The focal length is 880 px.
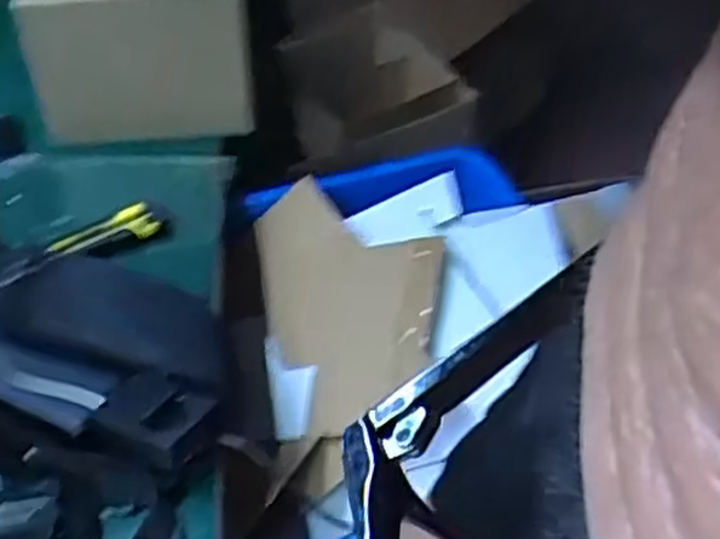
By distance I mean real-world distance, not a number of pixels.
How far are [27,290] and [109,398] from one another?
140 millimetres

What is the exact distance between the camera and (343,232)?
940 millimetres

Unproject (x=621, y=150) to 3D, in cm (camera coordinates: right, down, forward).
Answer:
(43.8, -20.0, 156.3)

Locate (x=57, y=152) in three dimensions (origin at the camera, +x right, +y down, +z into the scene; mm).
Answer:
(-323, -125, 912)

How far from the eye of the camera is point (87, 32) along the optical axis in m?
0.901

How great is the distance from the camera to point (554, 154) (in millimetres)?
1489

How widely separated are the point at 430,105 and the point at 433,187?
421 mm

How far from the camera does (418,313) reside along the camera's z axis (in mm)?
770

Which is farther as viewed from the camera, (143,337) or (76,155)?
(76,155)

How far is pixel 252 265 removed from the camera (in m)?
0.961

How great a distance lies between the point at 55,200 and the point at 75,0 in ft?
0.656

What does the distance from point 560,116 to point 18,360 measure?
3.486ft

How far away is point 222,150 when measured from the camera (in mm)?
931

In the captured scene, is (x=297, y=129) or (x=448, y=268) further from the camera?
(x=297, y=129)

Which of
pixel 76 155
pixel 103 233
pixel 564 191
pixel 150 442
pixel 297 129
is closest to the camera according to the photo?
pixel 150 442

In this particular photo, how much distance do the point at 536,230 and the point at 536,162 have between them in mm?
602

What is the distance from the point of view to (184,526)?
590 millimetres

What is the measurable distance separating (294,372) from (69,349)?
0.736 ft

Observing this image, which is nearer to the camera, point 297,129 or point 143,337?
point 143,337

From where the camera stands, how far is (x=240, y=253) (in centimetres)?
95.9

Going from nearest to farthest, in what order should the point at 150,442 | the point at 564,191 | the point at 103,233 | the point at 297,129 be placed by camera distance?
the point at 150,442
the point at 103,233
the point at 297,129
the point at 564,191

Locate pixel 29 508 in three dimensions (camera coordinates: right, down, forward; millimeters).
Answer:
(-230, 167, 582)

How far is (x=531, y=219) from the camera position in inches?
35.14
